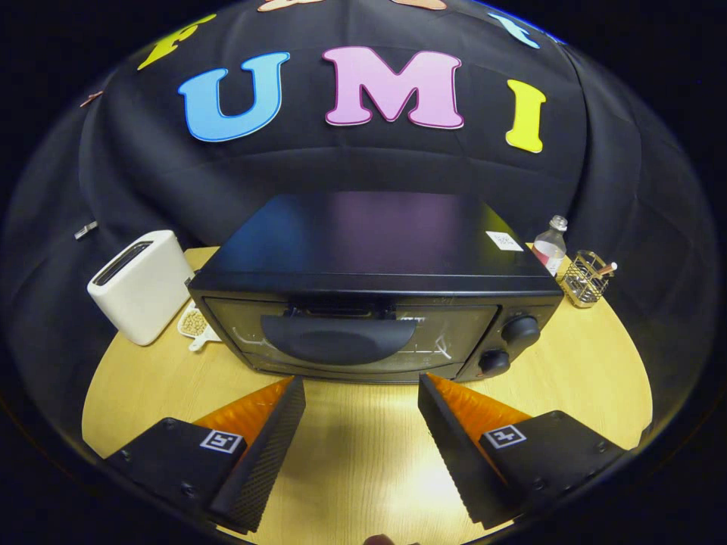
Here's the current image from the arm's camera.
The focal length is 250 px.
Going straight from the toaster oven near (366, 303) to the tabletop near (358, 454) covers 21 cm.
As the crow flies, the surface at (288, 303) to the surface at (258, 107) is 70 cm.
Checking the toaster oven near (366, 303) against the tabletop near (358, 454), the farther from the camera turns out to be the tabletop.
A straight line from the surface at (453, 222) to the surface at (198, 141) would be 79 cm long.
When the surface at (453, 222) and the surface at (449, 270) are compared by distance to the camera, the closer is the surface at (449, 270).
